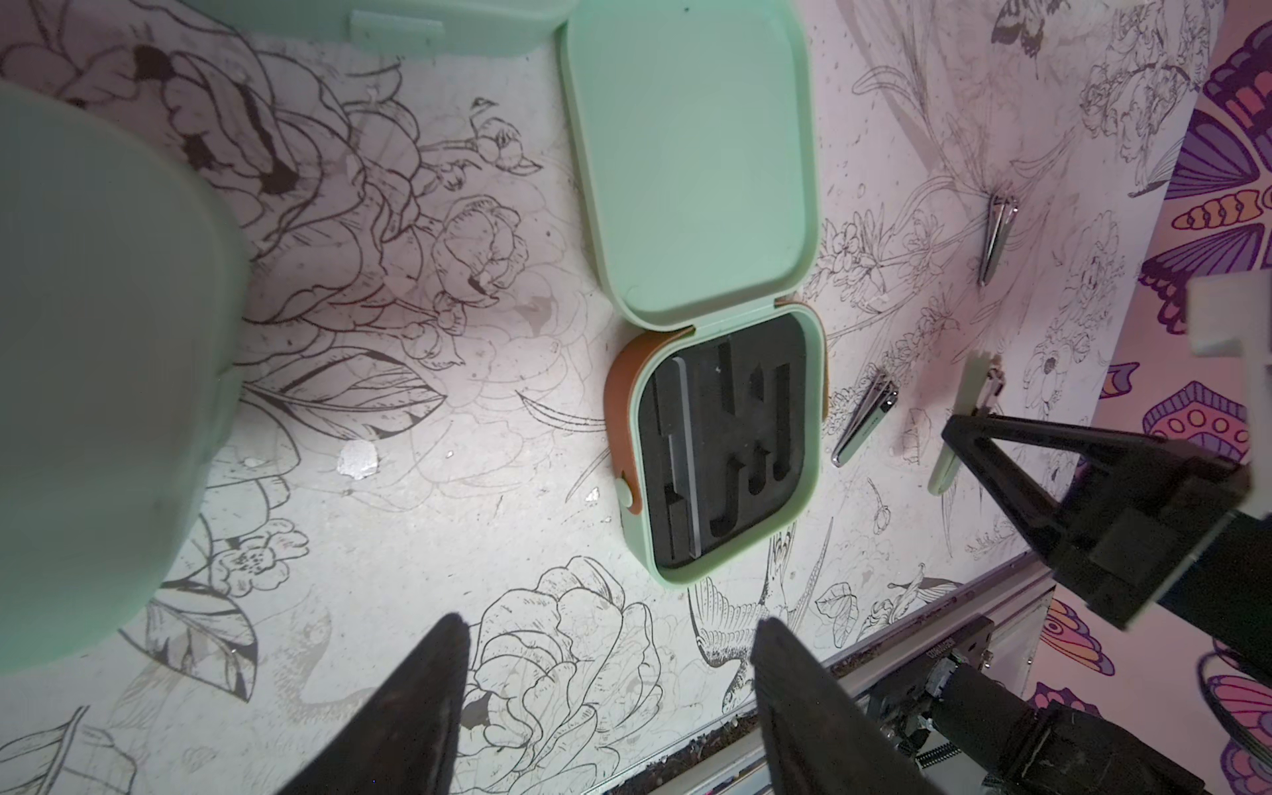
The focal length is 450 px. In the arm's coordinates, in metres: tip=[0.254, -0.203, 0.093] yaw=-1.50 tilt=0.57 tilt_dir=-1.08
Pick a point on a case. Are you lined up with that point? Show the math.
Case: at (686, 75)
Where the gripper would land: (501, 488)
Error right in the image ≈ 0.074 m
Error up in the image ≈ 0.135 m
Image right, in the arm's axes = (cos(yaw), sin(yaw)) = (cos(-1.50), sin(-1.50)) = (0.071, -0.997)
Image up, in the arm's axes = (-sin(yaw), cos(yaw)) = (0.997, 0.071)
Move = error right × image right + error up × image up = 0.074 × (0.071, -0.997) + 0.135 × (0.997, 0.071) = (0.140, -0.064) m
Goal = tip + move = (0.254, -0.203) + (0.140, -0.064) = (0.394, -0.267) m
Length of the move = √(0.140² + (-0.064)²) = 0.154 m
Lined up (within 0.02 m)? 0.154 ≥ 0.02, so no
